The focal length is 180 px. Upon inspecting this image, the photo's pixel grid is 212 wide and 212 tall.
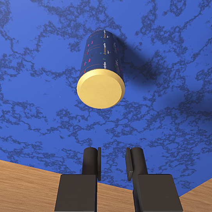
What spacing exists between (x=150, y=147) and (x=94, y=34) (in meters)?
0.33

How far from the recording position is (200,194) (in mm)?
2166

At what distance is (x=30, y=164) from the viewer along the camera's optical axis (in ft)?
1.71

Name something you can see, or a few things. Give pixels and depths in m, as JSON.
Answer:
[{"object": "can", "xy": [101, 72], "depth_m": 0.177}]

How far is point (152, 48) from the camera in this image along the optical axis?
297 millimetres

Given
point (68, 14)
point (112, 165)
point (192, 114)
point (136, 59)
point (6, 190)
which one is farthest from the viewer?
point (6, 190)

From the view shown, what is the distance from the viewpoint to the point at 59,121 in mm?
407

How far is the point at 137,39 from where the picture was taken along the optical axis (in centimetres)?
28.8

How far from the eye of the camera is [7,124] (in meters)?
0.41

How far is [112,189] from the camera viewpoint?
81.62 inches

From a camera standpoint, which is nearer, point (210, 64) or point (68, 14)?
point (68, 14)

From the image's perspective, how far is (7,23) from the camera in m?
0.27

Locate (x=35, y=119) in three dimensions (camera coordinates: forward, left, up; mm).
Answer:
(402, 162, -30)

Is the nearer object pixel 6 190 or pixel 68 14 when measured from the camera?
pixel 68 14

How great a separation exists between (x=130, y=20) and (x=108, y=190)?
2.16 m

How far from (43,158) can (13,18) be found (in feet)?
1.22

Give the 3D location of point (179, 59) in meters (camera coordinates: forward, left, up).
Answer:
(0.312, -0.130, 0.081)

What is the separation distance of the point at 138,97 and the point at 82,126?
0.15 m
